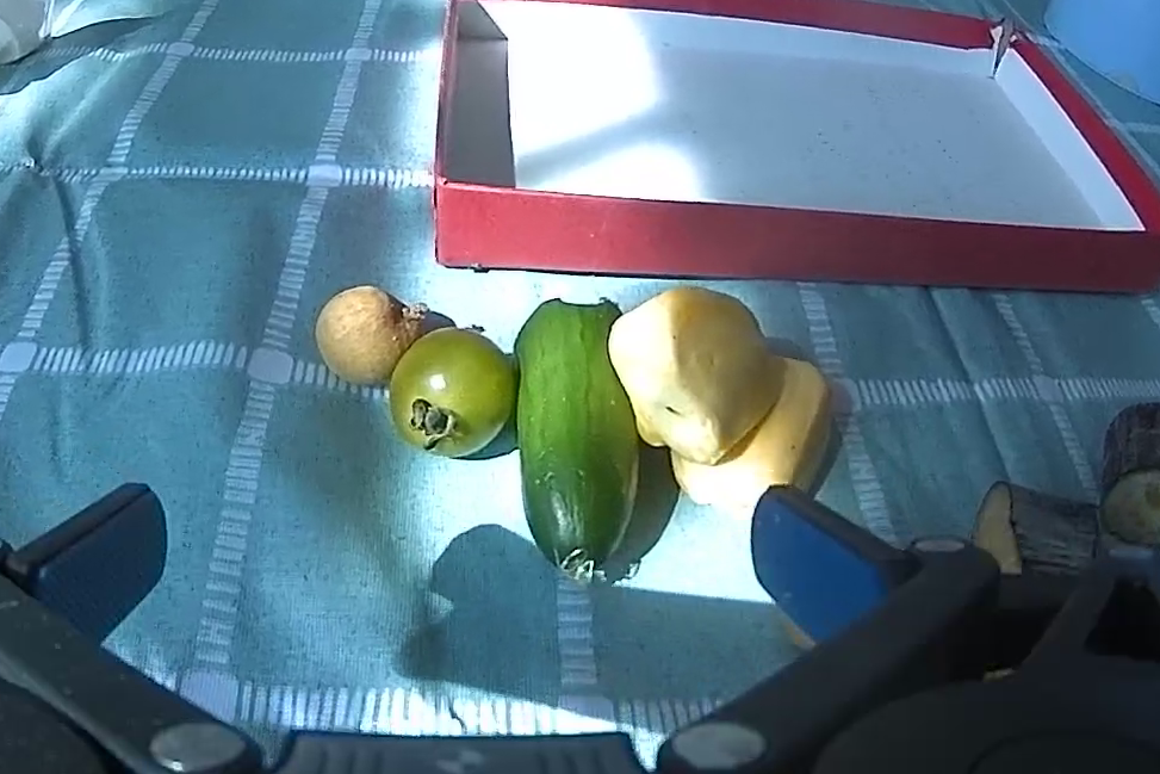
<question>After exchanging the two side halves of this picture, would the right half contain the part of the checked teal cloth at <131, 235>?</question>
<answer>yes</answer>
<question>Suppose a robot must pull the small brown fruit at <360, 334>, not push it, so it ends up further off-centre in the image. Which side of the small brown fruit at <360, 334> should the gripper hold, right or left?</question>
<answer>left</answer>
